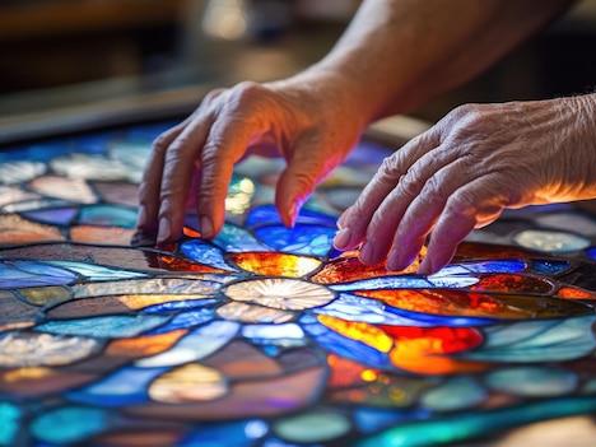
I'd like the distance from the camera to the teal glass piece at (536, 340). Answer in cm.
It's about 83.1 centimetres away.
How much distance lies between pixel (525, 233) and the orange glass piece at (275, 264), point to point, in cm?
roughly 17.2 centimetres
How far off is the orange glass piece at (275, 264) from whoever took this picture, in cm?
Its depth is about 95.6 centimetres.
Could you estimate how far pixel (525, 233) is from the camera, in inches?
Estimated at 39.9 inches.
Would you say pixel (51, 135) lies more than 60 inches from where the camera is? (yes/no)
No
